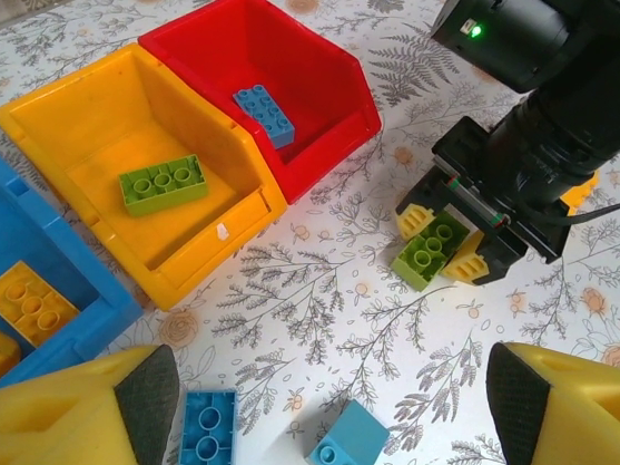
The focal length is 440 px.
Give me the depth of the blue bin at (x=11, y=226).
334 millimeters
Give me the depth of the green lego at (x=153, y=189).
346 millimeters
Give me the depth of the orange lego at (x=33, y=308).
288 millimeters
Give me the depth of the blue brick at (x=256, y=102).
405 millimeters
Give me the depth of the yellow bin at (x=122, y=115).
373 millimeters
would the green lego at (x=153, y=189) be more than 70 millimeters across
no
